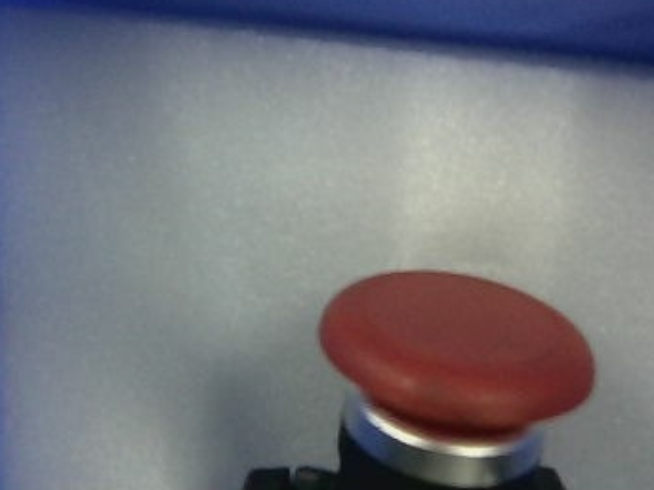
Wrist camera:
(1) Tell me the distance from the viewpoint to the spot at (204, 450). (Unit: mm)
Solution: 169mm
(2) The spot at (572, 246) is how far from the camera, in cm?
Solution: 14.7cm
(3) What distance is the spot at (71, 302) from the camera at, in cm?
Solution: 16.3cm
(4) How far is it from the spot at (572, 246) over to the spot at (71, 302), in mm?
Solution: 89mm
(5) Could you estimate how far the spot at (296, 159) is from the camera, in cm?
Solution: 14.9cm
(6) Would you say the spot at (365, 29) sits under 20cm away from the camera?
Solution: yep
